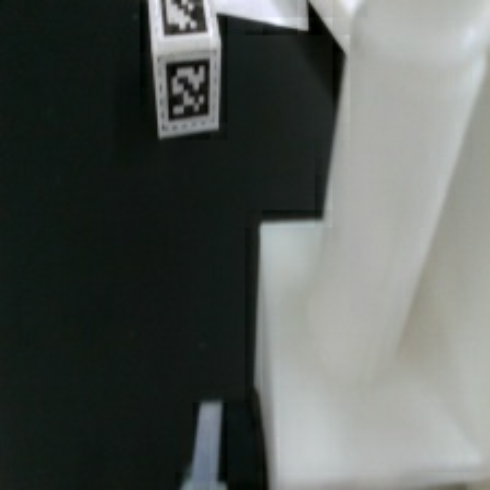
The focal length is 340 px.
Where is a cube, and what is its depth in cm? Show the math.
Pixel: (187, 42)
Edges: (155, 69), (220, 64)
Size in the image = sqrt((220 - 155)**2 + (69 - 64)**2) = 65 px
True size ~ 2.9 cm
Depth = focal length * true size / size in the image = 340 * 2.9 / 65 = 15.2 cm
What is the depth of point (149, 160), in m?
0.168
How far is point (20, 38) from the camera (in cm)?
18.7
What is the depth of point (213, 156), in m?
0.174
